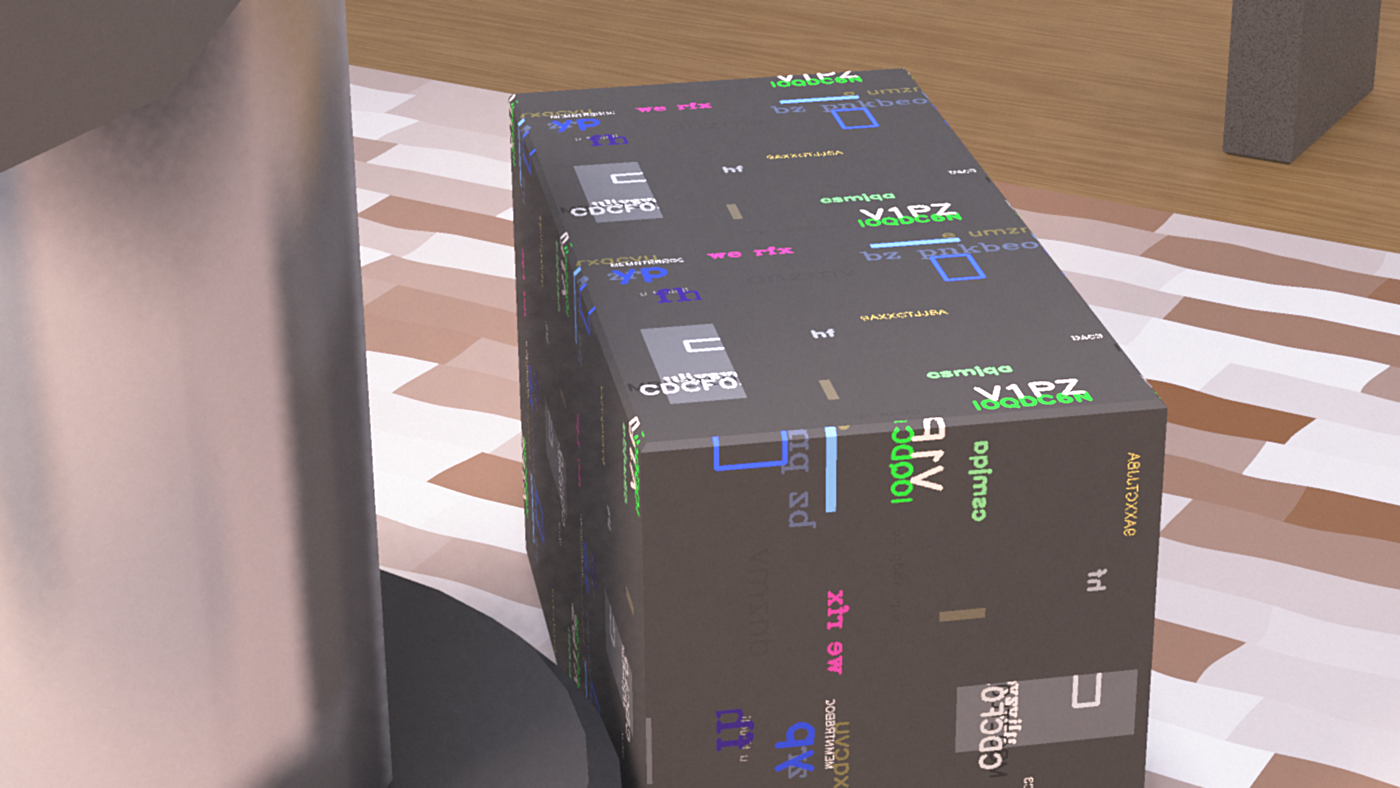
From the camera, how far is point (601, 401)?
~36.2 cm

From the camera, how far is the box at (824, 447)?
~33.5 cm

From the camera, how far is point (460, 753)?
~35.3 cm

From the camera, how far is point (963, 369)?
~34.9 cm

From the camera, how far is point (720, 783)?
~35.1 cm

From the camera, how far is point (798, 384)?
~34.5 cm

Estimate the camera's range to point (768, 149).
~41.9 cm

